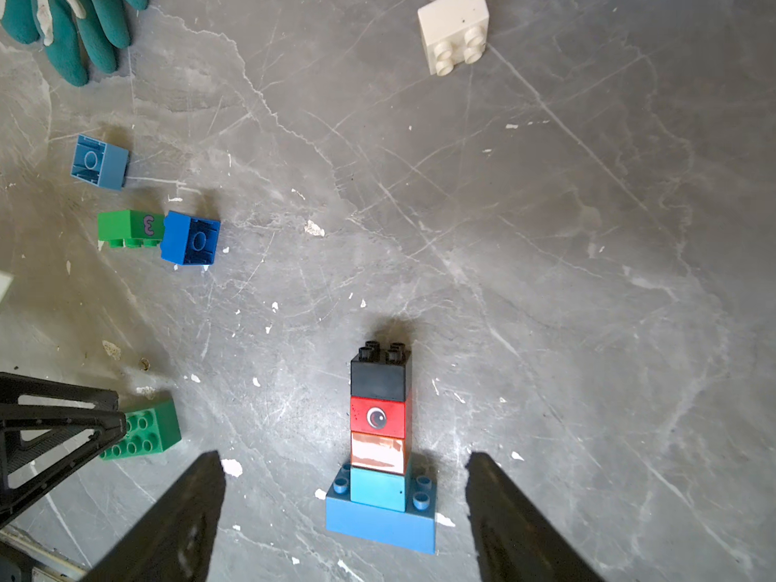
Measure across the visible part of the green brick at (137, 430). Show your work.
Physical span ≈ 3.2 cm
Opposite edges: (131, 412), (145, 454)
Span in pixels = sqrt((145 - 131)^2 + (454 - 412)^2) = 44 px
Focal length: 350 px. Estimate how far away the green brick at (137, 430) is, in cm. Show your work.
Distance from the camera = focal length * physical span / span in pixels = 350 * 3.2 / 44 = 25.5 cm
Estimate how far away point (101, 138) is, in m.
0.299
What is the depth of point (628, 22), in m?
0.185
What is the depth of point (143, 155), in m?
0.286
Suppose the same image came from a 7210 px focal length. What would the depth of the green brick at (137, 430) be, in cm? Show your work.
Distance from the camera = focal length * physical span / span in pixels = 7210 * 3.2 / 44 = 524.4 cm
